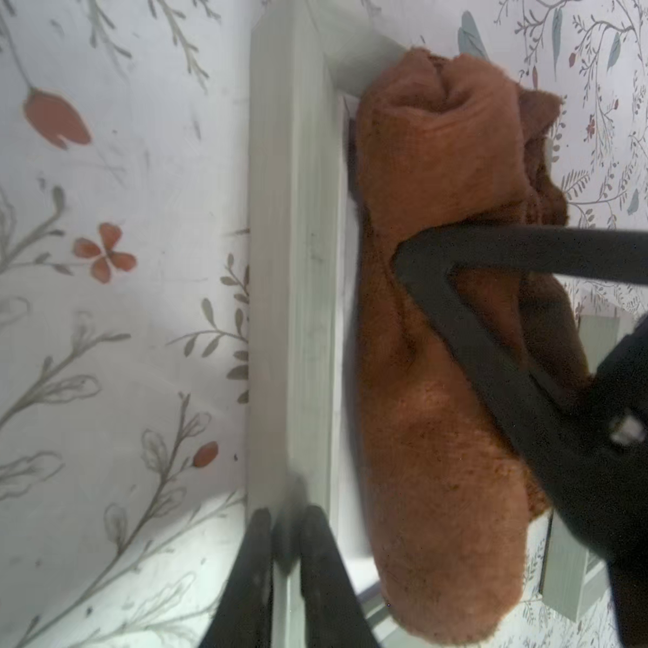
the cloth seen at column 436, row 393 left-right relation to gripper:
right
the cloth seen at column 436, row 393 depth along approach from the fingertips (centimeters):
2
